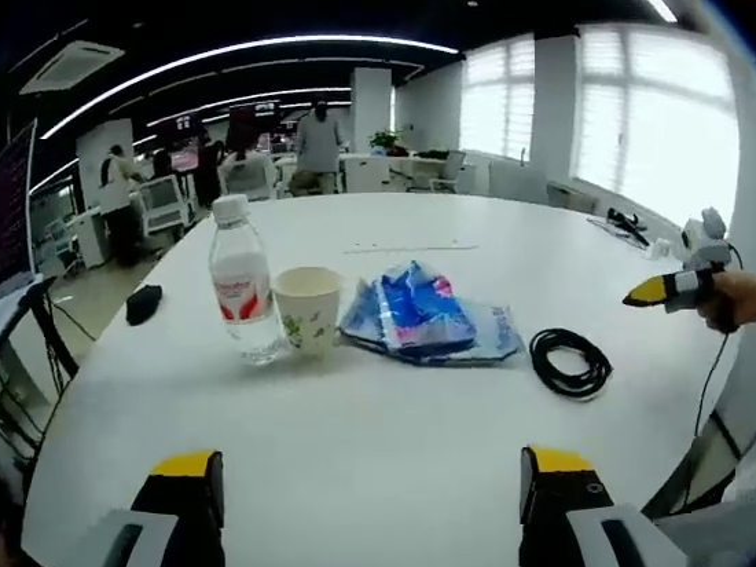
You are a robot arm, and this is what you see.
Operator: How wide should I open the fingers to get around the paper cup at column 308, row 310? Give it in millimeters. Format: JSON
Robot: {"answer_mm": 59}
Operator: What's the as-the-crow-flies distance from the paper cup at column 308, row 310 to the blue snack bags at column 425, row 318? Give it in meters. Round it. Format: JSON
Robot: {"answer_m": 0.13}
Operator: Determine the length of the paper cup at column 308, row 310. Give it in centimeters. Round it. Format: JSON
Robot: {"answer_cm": 9}
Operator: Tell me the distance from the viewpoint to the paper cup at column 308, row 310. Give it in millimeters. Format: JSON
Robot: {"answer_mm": 273}
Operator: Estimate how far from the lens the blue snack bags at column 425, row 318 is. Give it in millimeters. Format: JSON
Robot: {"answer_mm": 322}
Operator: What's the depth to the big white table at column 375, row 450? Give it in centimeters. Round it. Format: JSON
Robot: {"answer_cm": 23}
